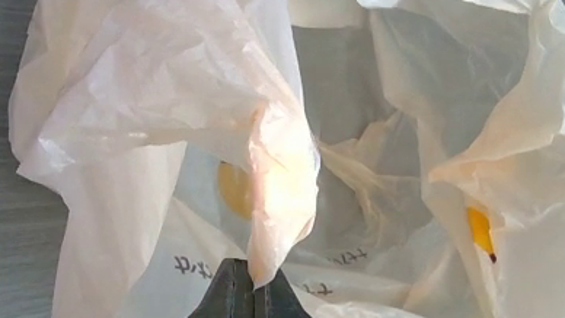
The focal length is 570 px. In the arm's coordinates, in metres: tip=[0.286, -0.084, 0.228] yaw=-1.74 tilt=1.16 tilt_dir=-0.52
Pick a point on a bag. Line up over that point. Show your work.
Bag: pixel (326, 91)
Spot straight below the gripper: (12, 285)
Offset right in the image: about 0.221 m
Offset up in the image: about 0.153 m
Image right, in the arm's axes = (cos(yaw), sin(yaw)) = (cos(-1.74), sin(-1.74)) = (-0.168, -0.986)
Image up, in the arm's axes = (-sin(yaw), cos(yaw)) = (0.986, -0.168)
Move = offset right * image right + offset up * image up = 0.221 * (-0.168, -0.986) + 0.153 * (0.986, -0.168) = (0.114, -0.244) m
Goal = tip + move = (0.286, -0.084) + (0.114, -0.244) = (0.400, -0.328) m
Distance to move = sqrt(0.114^2 + (-0.244)^2) = 0.269 m
Lined up before moving (within 0.02 m)? 0.269 >= 0.02, so no
